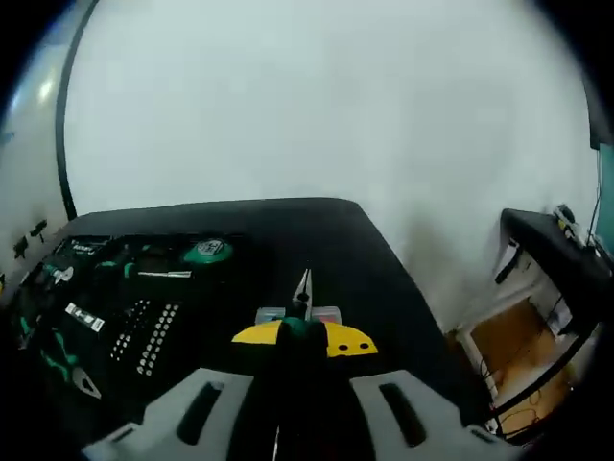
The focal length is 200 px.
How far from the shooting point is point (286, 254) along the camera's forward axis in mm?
255

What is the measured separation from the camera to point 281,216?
14.96 inches

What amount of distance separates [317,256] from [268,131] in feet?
1.147

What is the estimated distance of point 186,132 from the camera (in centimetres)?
42.9

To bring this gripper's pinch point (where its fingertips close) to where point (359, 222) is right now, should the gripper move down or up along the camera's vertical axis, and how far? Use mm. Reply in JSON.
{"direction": "up", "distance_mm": 69}

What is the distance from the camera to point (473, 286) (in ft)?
2.323

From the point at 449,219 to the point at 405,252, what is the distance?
0.196 metres

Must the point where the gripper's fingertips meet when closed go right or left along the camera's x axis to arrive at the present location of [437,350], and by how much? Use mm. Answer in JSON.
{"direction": "right", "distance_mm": 110}

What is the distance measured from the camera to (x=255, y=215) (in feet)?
1.269

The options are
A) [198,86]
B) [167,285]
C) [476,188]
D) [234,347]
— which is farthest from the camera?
[476,188]

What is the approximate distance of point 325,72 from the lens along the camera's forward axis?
37.7cm

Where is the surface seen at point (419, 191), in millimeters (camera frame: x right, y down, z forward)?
(335, -111, 518)

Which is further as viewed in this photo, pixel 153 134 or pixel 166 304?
pixel 153 134

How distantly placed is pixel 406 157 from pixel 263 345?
550mm

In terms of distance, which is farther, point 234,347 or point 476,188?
point 476,188

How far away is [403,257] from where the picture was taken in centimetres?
61.6

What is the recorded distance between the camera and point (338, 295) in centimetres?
19.2

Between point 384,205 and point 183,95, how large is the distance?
2.084 feet

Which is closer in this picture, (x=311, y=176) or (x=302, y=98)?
(x=302, y=98)

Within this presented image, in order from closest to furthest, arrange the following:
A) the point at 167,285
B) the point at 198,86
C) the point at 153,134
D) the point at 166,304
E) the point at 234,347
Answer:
the point at 234,347 < the point at 166,304 < the point at 167,285 < the point at 198,86 < the point at 153,134

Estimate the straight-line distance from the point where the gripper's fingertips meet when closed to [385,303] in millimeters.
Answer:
94

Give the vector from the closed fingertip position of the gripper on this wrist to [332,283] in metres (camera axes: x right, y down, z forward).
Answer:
(0.018, 0.002, 0.080)

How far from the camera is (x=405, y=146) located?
461 millimetres

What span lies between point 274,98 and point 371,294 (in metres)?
0.456

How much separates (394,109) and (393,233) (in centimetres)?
36.3

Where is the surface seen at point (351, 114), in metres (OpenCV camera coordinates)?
(0.113, -0.279, 0.428)

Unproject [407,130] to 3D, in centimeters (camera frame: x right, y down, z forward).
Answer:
(26.9, -26.2, 43.9)
